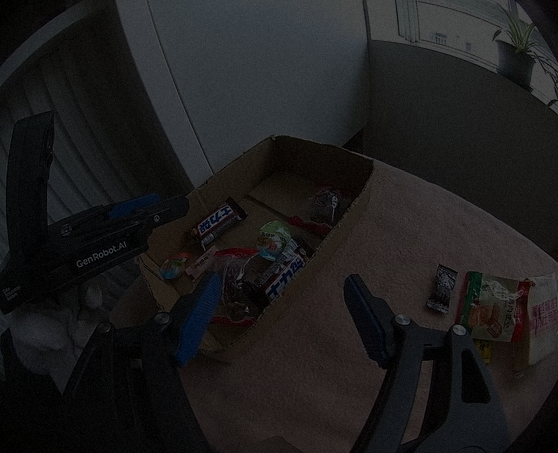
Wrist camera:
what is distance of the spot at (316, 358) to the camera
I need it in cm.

The spot at (316, 358) sits about 16.1cm away.

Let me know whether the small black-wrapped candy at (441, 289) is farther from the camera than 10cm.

Yes

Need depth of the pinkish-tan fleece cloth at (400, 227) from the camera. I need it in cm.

It's 23.5cm away.

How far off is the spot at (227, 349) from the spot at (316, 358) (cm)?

approx 8.3cm

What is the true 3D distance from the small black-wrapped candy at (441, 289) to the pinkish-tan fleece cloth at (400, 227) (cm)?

Estimated: 9.5cm.

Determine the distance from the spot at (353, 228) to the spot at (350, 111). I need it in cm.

Somewhere around 46.5cm.

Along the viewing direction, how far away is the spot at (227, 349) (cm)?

It's 12.8cm away.

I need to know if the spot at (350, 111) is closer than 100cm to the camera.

Yes

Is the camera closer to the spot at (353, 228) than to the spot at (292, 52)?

Yes

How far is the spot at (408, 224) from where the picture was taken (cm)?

Depth: 23.3cm.

